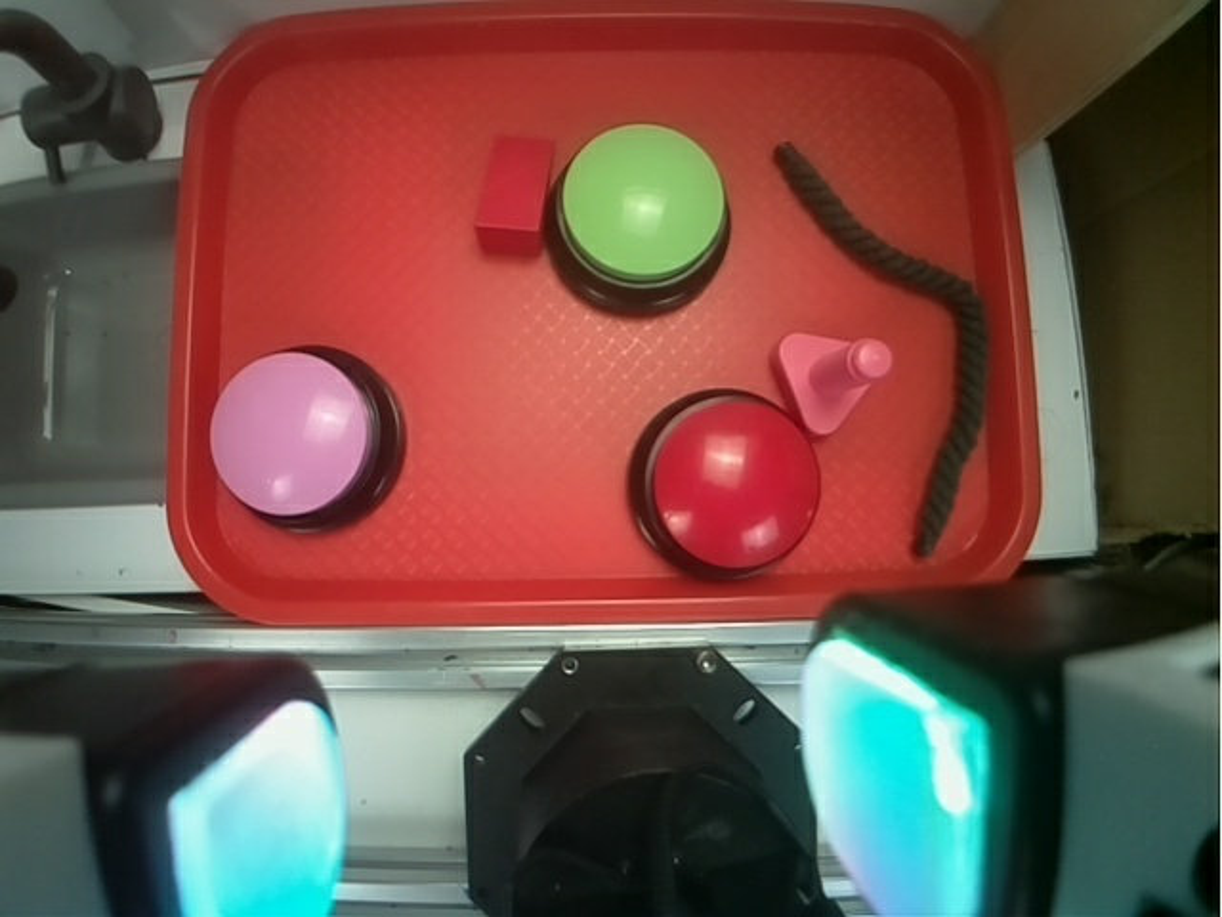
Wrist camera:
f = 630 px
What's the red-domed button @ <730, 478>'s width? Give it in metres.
0.075 m.
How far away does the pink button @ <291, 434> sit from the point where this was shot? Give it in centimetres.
26.6 cm.
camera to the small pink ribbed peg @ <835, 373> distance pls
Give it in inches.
10.8 in.
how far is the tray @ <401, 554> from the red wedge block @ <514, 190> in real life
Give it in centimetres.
17.7 cm.
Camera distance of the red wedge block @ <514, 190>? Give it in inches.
11.5 in.
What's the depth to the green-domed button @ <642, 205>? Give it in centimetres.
27.5 cm.
